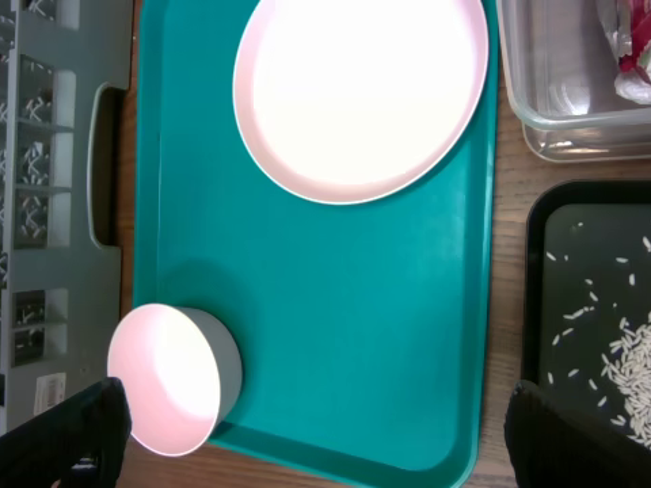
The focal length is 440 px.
* **sideways alignment to the smaller pink dish at (175, 365):** left by 12 centimeters
* **the smaller pink dish at (175, 365) distance along gripper axis:** 24 centimeters
